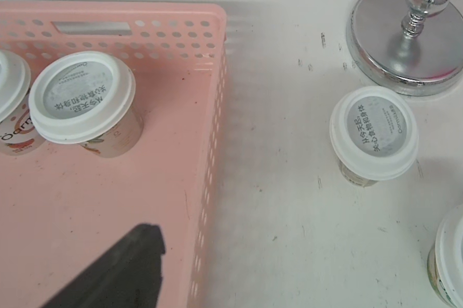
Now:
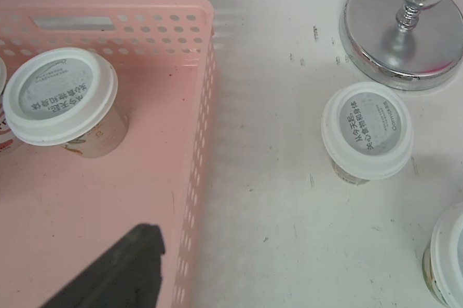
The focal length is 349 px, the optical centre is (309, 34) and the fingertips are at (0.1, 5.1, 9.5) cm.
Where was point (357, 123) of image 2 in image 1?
[364, 126]
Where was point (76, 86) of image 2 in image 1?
[96, 88]
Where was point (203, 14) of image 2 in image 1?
[217, 20]
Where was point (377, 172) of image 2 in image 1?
[384, 173]
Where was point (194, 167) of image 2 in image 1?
[207, 167]
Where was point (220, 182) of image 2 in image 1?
[231, 182]
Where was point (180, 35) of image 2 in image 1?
[194, 40]
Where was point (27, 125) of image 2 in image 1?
[50, 124]
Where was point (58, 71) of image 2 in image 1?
[79, 73]
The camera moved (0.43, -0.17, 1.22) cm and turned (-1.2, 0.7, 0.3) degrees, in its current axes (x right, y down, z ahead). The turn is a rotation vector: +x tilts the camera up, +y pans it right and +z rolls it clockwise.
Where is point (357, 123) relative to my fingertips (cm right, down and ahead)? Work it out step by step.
Match in image 1: (364, 126)
Lens distortion: small
Without the rotation = (364, 126) rotated by (1.2, -0.7, -0.3) degrees = (360, 118)
Disparity in y = 118 - 123 = -5 px, too small to triangulate
Depth by eye ~ 27.5 cm
Right of the camera ~ 3.8 cm
Down from the camera ~ 6.6 cm
From the fingertips = (right, down, depth) - fingertips = (3.8, 6.6, 27.5) - (0.1, 5.1, 9.5) = (3.7, 1.5, 18.0) cm
Between the fingers? no
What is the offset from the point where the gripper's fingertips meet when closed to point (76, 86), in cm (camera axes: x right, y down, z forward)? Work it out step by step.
Match in image 1: (96, 88)
Lens distortion: small
Without the rotation = (96, 88) rotated by (1.2, -0.7, -0.3) degrees = (91, 82)
Disparity in x = 91 - 76 = 15 px
Pixels from centre = 91 - 309 = -218 px
Depth = (focal length * move right - pixels from centre * move ahead) / disparity = (349 * 0.43 - (-218) * 1.22) / 15 = (150.07 - (-265.96)) / 15 = 416.03 / 15 = 27.7 cm
Right of the camera ~ -18.7 cm
Down from the camera ~ 4.0 cm
From the fingertips = (right, down, depth) - fingertips = (-18.7, 4.0, 27.7) - (0.1, 5.1, 9.5) = (-18.8, -1.1, 18.2) cm
Between the fingers? no
